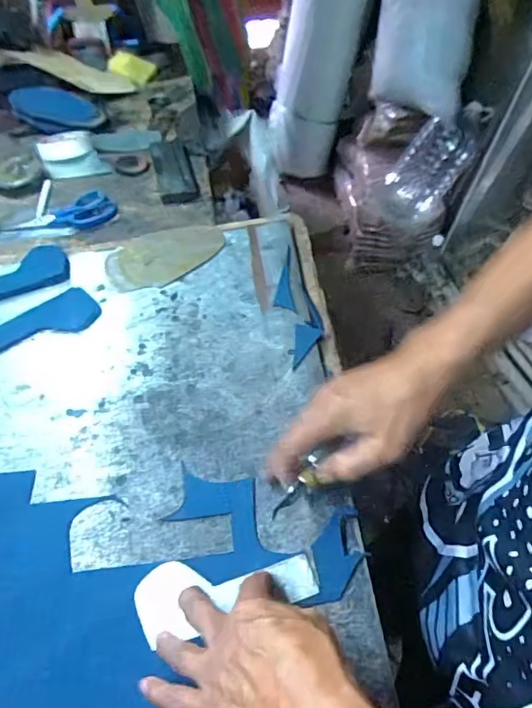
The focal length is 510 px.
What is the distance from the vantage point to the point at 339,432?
37.5 centimetres

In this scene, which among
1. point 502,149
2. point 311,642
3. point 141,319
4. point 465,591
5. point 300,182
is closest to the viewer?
point 311,642

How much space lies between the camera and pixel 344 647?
0.363m

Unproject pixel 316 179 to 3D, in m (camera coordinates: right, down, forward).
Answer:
(0.219, -0.754, 2.271)

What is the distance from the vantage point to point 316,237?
82.48 inches

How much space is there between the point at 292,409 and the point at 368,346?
141.9 cm

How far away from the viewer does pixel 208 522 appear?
0.428 metres

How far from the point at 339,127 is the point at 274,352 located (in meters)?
1.959

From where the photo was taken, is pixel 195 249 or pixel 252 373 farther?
pixel 195 249

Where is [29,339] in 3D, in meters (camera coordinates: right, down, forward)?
(-0.259, -0.015, 0.569)

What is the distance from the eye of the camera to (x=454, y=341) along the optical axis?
0.361 m

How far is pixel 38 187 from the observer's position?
786 millimetres

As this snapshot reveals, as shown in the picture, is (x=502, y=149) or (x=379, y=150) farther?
(x=379, y=150)

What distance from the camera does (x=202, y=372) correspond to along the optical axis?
52.7cm

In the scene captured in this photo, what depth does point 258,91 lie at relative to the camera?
2432 millimetres

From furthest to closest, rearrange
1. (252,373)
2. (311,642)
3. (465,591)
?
(252,373)
(465,591)
(311,642)

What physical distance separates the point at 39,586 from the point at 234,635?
0.628 feet

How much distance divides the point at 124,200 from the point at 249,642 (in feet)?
2.099

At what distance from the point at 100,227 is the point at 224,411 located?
0.371 m

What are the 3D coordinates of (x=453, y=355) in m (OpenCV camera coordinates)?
(0.131, 0.001, 0.357)

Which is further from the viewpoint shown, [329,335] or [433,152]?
[433,152]

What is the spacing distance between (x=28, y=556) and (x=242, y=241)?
1.331ft

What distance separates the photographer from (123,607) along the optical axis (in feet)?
1.285
